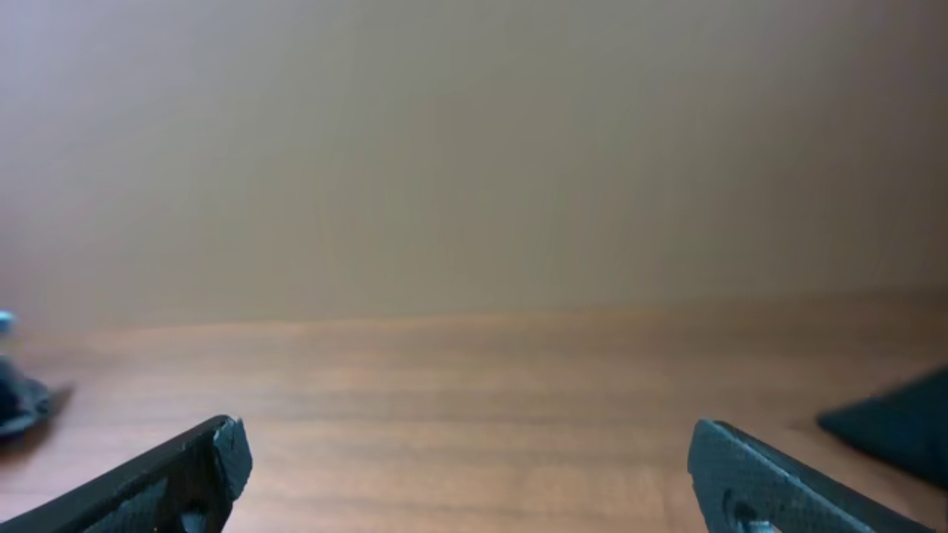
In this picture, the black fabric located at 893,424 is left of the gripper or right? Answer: right
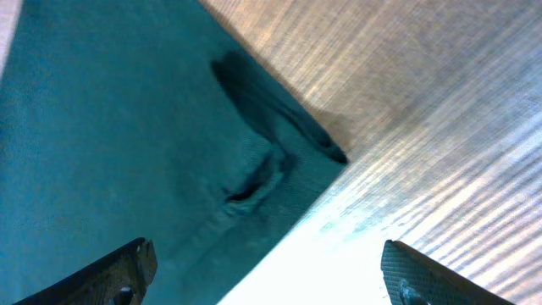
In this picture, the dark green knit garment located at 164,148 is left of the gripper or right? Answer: left
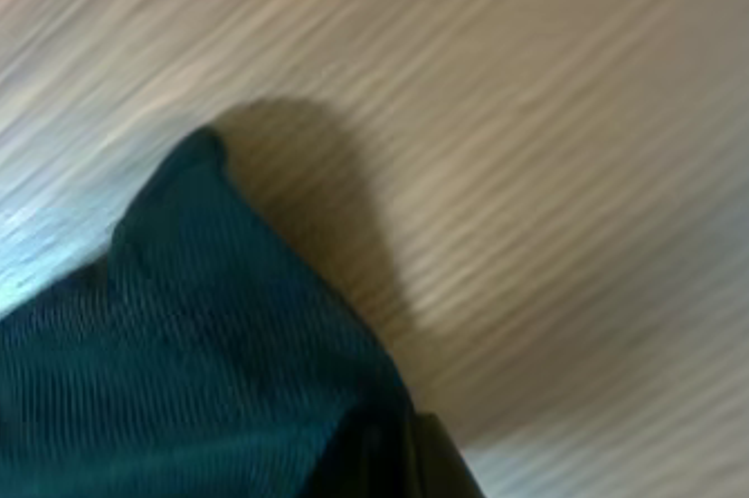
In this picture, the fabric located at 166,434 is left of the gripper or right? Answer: left
